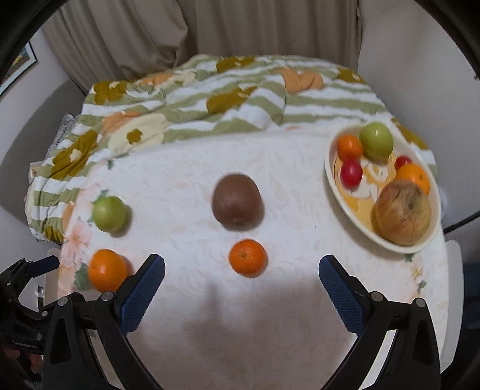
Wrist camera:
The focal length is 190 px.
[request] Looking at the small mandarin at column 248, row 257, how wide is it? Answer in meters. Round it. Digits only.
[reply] 0.04
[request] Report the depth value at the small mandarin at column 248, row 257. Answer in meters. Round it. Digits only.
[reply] 0.16
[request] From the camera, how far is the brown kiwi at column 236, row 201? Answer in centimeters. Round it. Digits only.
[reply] 18
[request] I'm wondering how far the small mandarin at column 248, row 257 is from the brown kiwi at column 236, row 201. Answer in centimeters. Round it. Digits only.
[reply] 6
